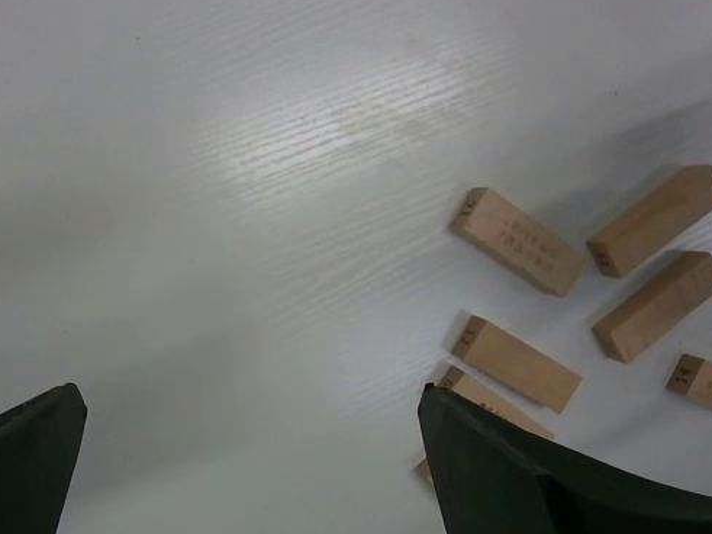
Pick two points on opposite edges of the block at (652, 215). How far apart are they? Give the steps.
True size ≈ 2.9 cm
Edge pixels: (640, 199), (672, 240)
Apparent size = √((672 - 640)² + (240 - 199)²) = 52 px
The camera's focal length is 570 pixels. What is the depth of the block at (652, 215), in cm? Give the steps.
Depth = focal length · true size / apparent size = 570 · 2.9 / 52 = 31.8 cm
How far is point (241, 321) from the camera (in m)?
0.291
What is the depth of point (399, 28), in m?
0.275
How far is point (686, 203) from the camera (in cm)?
31.1
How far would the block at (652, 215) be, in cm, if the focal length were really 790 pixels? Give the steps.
Depth = focal length · true size / apparent size = 790 · 2.9 / 52 = 44.1 cm
